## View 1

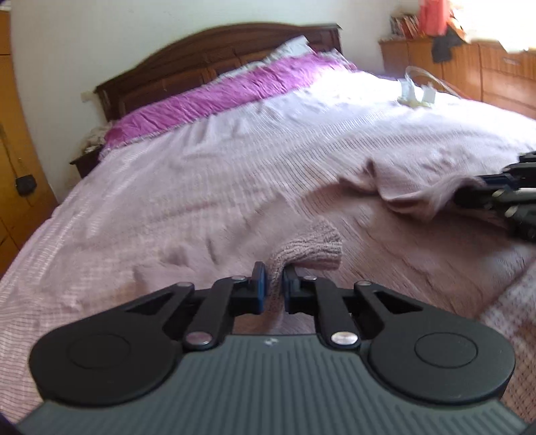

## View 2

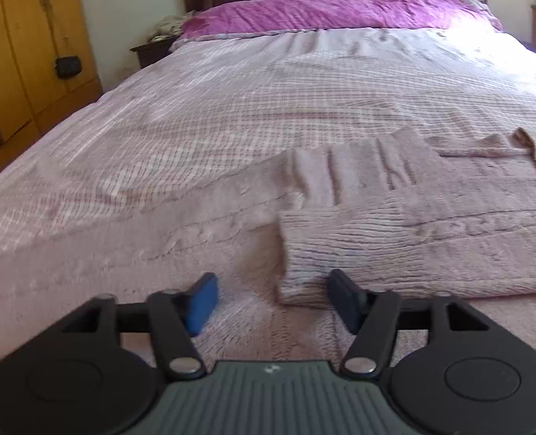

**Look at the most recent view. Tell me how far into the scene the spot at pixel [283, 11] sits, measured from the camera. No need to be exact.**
4 feet

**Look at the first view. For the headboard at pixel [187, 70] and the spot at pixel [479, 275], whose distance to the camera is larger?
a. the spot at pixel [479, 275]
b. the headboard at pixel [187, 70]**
b.

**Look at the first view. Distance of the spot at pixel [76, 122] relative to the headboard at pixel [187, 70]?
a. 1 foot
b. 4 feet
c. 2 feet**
b.

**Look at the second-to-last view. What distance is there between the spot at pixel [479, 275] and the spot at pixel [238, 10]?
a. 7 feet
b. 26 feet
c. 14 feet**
a.

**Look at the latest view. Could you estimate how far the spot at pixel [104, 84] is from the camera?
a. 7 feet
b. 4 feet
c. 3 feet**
a.

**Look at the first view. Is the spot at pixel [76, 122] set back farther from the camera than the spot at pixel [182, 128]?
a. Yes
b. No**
a.

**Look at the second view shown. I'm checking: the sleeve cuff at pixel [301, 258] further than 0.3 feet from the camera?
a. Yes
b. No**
a.

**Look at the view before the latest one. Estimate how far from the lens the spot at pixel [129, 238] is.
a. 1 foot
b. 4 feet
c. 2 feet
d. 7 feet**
a.

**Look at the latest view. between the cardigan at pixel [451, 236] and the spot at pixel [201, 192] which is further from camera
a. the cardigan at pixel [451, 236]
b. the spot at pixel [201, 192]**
b.

